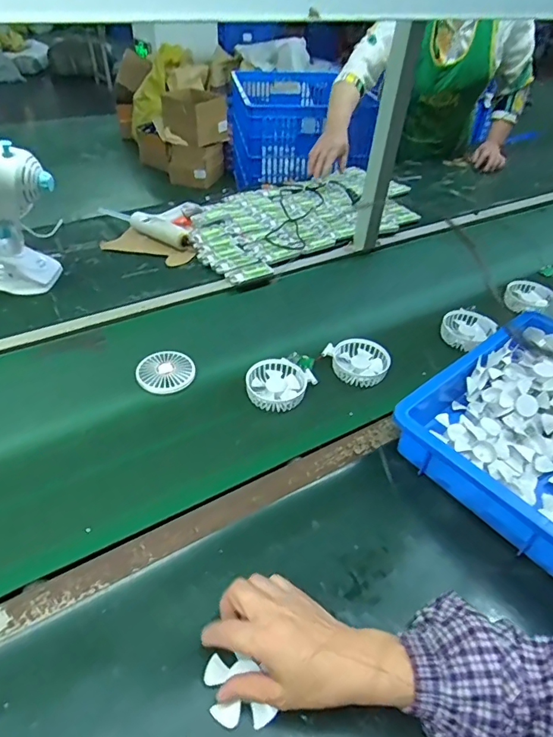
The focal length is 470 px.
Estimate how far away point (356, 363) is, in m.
0.739
